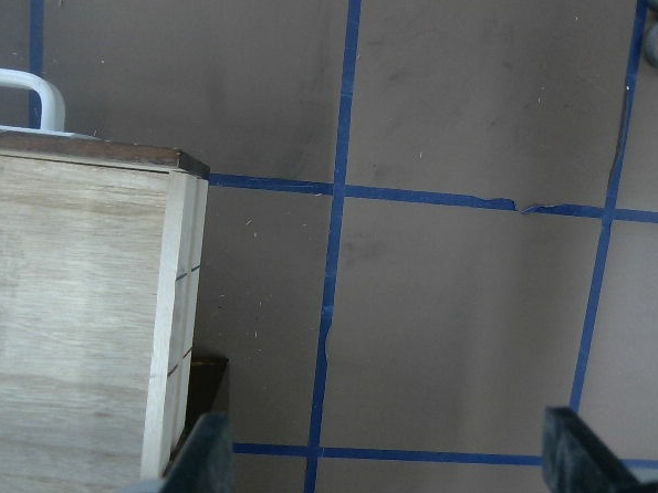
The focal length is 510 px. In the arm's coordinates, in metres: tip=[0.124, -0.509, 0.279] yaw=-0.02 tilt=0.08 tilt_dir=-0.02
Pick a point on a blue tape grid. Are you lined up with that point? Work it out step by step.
Blue tape grid: pixel (31, 116)
Going straight down, the gripper lands at: (335, 269)
Error right in the picture ~ -0.238 m
Error up in the picture ~ 0.131 m
Picture right, in the arm's axes = (cos(yaw), sin(yaw)) = (cos(-0.02), sin(-0.02)) = (1.000, -0.020)
Picture up, in the arm's axes = (-sin(yaw), cos(yaw)) = (0.020, 1.000)
Move = error right * picture right + error up * picture up = -0.238 * (1.000, -0.020) + 0.131 * (0.020, 1.000) = (-0.235, 0.136) m
New position = tip + move = (0.124, -0.509) + (-0.235, 0.136) = (-0.111, -0.373) m
Distance to move = sqrt((-0.235)**2 + 0.136**2) = 0.272 m
Lined up (within 0.02 m)? 0.272 >= 0.02, so no
